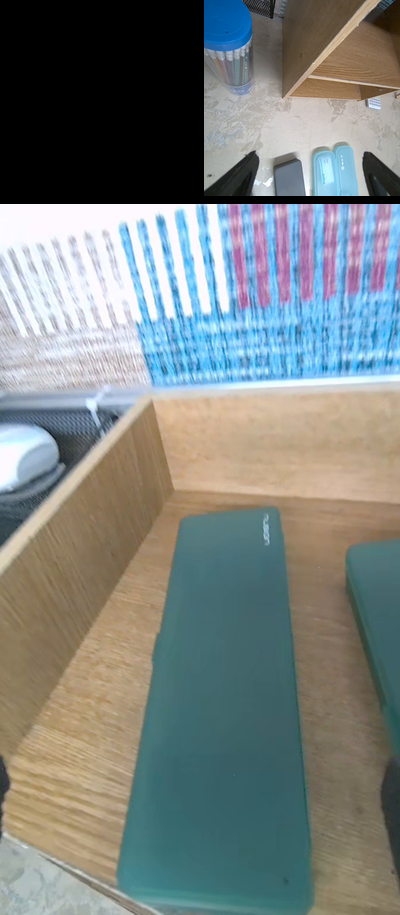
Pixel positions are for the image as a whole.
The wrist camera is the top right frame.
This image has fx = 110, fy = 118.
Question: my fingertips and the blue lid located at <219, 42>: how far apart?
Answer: 0.139 m

